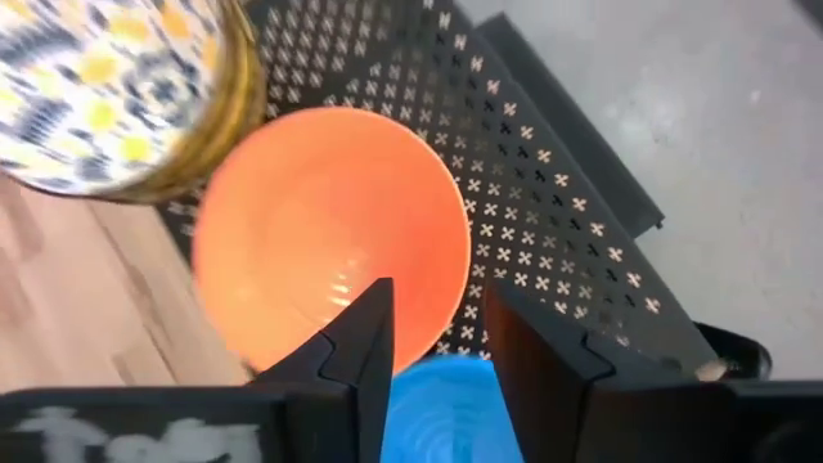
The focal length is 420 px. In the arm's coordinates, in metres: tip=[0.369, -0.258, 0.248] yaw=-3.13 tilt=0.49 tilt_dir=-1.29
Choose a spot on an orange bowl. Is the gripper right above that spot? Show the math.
Orange bowl: pixel (332, 212)
Going straight down, the gripper lands at: (457, 292)
Gap right in the picture ≈ -0.063 m
Gap up in the picture ≈ 0.039 m
Picture right, in the arm's axes = (cos(yaw), sin(yaw)) = (cos(-3.13), sin(-3.13)) = (-1.000, -0.012)
Picture up, in the arm's axes = (-sin(yaw), cos(yaw)) = (0.012, -1.000)
Move = gap right × picture right + gap up × picture up = -0.063 × (-1.000, -0.012) + 0.039 × (0.012, -1.000) = (0.063, -0.038) m
Target = tip + move = (0.369, -0.258) + (0.063, -0.038) = (0.432, -0.296) m
Length of the move = √(0.063² + (-0.038)²) = 0.074 m
Lined up (within 0.02 m)? 0.074 ≥ 0.02, so no
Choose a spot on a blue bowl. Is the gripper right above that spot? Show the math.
Blue bowl: pixel (446, 418)
Going straight down, the gripper lands at: (457, 292)
Gap right in the picture ≈ -0.007 m
Gap up in the picture ≈ -0.062 m
Picture right, in the arm's axes = (cos(yaw), sin(yaw)) = (cos(-3.13), sin(-3.13)) = (-1.000, -0.012)
Picture up, in the arm's axes = (-sin(yaw), cos(yaw)) = (0.012, -1.000)
Move = gap right × picture right + gap up × picture up = -0.007 × (-1.000, -0.012) + (-0.062) × (0.012, -1.000) = (0.006, 0.062) m
Target = tip + move = (0.369, -0.258) + (0.006, 0.062) = (0.375, -0.196) m
Length of the move = √(0.006² + 0.062²) = 0.062 m
Lined up (within 0.02 m)? 0.062 ≥ 0.02, so no
